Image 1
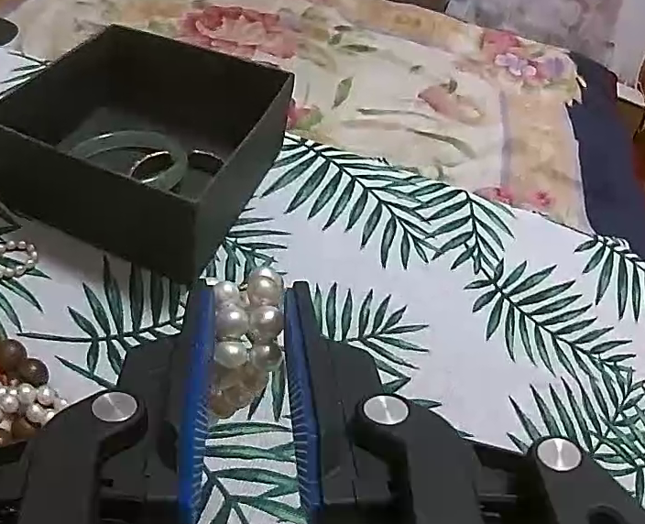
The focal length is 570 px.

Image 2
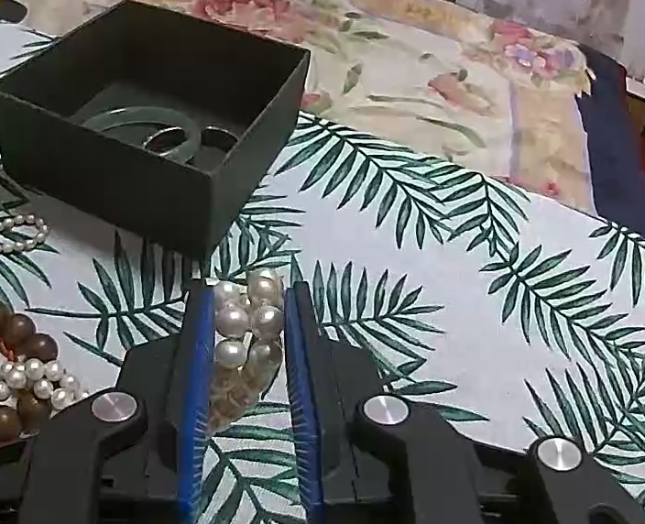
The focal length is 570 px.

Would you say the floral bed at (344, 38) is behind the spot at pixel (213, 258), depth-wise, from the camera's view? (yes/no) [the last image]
yes
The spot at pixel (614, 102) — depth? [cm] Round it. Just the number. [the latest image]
117
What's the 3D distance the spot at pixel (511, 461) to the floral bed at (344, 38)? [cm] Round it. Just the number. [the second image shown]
113
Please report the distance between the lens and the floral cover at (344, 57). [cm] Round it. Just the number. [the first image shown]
110
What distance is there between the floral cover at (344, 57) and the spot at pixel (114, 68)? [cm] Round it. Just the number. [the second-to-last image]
85
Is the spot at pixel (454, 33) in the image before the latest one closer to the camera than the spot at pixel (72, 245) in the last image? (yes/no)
no
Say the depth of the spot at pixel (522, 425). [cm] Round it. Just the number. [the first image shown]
25
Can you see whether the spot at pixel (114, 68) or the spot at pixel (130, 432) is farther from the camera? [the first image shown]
spot at pixel (114, 68)
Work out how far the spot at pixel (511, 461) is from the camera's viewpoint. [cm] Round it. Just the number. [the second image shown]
8
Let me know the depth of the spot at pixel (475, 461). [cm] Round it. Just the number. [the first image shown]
7
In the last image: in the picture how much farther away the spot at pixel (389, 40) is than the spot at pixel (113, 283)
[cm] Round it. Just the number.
89
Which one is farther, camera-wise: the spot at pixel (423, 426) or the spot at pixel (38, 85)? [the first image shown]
spot at pixel (38, 85)
